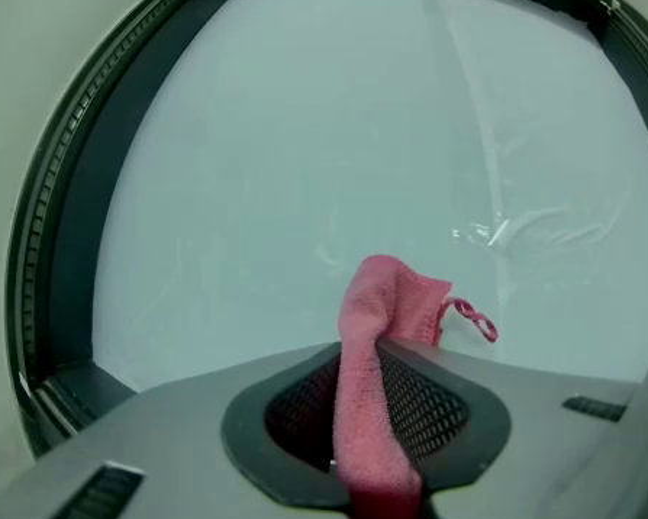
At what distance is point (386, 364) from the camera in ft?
0.330

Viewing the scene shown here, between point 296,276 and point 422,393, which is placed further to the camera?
point 296,276

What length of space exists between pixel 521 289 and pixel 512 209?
0.066 m

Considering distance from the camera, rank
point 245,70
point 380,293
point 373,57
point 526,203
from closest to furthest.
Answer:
1. point 380,293
2. point 526,203
3. point 373,57
4. point 245,70

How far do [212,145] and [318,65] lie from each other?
138 mm

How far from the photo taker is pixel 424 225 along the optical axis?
0.486 ft

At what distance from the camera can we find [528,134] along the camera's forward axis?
0.136 metres

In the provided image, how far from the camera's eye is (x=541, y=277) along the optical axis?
0.416ft

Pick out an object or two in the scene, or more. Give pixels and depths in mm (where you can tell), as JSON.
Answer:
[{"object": "pale glass", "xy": [325, 155]}, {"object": "cloth", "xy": [377, 387], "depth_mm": 105}]

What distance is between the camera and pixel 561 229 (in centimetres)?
12.5

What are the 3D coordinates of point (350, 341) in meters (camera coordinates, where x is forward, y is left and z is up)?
(0.111, -0.013, -0.043)

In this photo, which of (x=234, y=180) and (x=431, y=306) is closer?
(x=431, y=306)

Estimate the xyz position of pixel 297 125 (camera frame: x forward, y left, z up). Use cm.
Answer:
(17.5, 2.6, 11.9)

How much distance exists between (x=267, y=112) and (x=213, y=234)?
0.408 feet

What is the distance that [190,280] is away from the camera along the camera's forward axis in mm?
177

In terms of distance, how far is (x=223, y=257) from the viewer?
17.3 centimetres

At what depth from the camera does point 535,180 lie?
0.436ft

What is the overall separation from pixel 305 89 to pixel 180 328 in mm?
248
